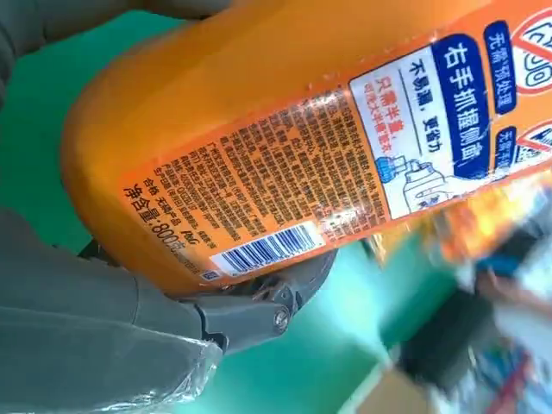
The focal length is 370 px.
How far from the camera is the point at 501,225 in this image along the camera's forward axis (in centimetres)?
60.8

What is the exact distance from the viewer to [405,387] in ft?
2.609

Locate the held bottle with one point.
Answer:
(335, 130)

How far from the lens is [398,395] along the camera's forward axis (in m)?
0.792

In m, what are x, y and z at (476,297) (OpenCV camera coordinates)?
(0.428, 0.194, 0.819)

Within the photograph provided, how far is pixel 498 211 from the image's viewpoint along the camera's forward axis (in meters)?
0.582

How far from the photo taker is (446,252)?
0.606m

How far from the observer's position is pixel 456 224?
22.36 inches

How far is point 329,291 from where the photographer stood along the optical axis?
0.483 meters

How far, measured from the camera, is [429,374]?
0.785 m
